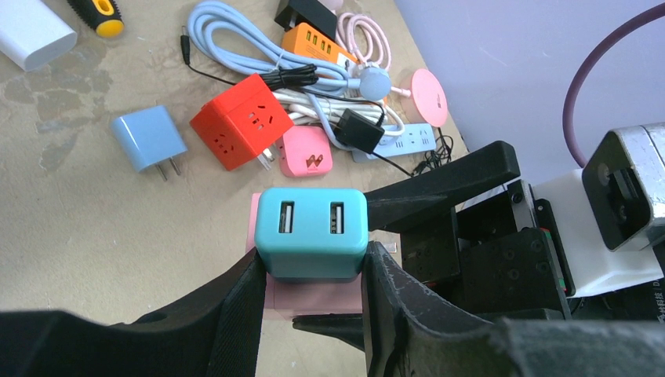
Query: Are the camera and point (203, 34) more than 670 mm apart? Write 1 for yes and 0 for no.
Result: 0
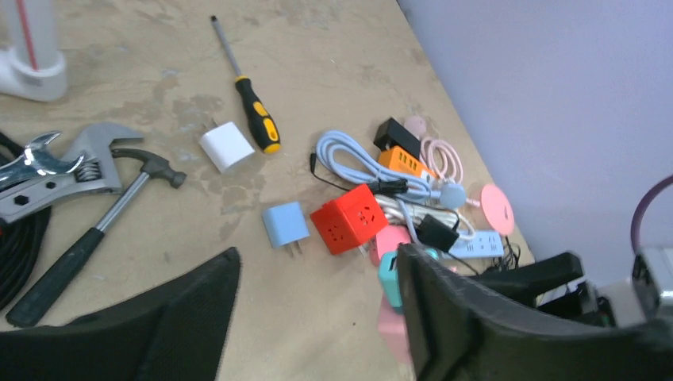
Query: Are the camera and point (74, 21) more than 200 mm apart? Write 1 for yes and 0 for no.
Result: 1
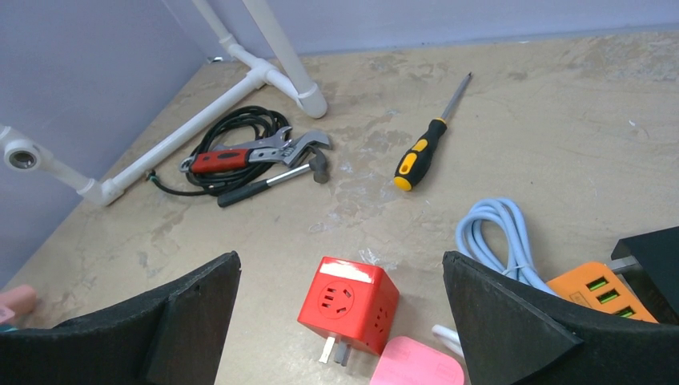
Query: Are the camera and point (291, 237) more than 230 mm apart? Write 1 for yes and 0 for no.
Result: 1
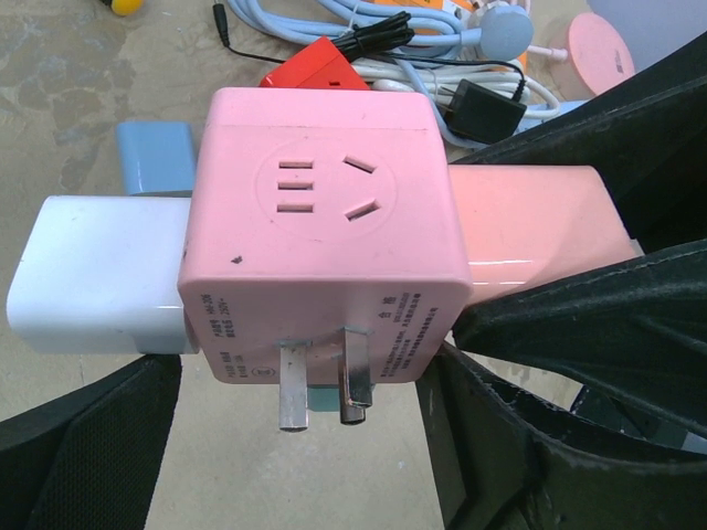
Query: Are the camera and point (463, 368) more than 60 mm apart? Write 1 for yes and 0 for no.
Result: 1
